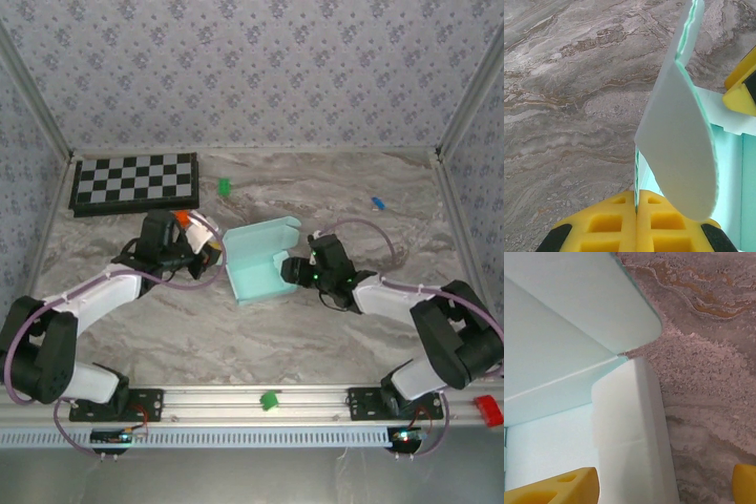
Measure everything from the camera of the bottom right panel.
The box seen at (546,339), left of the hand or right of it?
left
